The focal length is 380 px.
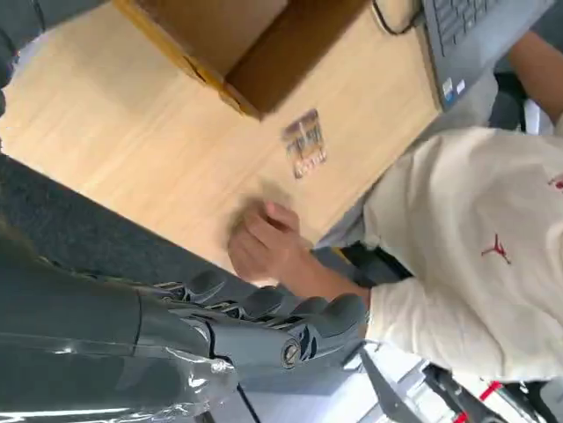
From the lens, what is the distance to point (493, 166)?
0.846 meters

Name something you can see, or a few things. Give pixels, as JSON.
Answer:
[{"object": "card", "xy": [304, 143]}]

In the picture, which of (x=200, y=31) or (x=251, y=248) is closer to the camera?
(x=200, y=31)

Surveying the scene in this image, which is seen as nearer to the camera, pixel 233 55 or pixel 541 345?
pixel 233 55

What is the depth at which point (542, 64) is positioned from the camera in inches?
33.44

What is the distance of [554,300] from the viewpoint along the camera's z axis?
2.278 ft

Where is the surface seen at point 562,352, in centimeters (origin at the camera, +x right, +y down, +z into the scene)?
(47.9, 24.2, 68.1)

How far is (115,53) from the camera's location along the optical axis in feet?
0.965

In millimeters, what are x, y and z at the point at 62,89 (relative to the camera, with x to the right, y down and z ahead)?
(-171, -95, 284)

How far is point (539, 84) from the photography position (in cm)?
86.0

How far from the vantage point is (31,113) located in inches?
10.99

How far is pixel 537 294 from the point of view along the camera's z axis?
2.318 feet

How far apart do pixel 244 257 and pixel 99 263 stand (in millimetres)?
988

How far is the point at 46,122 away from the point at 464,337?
743 mm

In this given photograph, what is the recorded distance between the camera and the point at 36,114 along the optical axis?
282 mm

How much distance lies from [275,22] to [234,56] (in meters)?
0.038

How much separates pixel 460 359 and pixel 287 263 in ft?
1.452

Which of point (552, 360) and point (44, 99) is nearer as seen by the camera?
point (44, 99)
